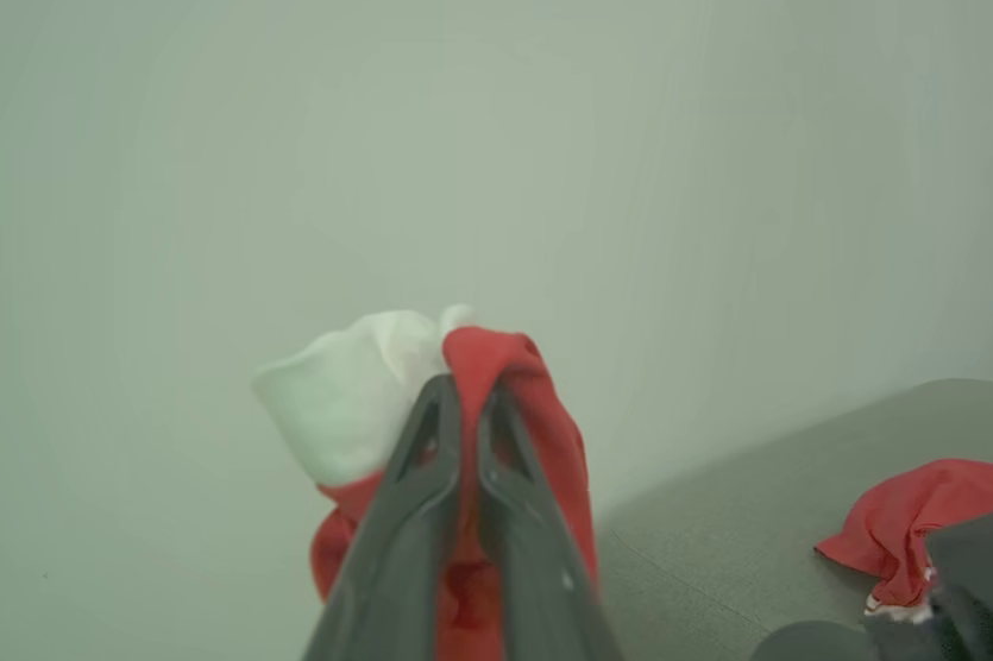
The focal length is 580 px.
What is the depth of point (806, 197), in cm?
78.7
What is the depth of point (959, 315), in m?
1.14
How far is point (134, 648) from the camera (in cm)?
48.2
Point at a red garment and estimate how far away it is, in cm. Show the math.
Location: (921, 510)
Edges: (867, 575), (978, 461)
Apparent size = sqrt((978 - 867)**2 + (575 - 461)**2) = 159 px
True size ~ 13.9 cm
Depth = focal length * true size / apparent size = 580 * 13.9 / 159 = 50.7 cm
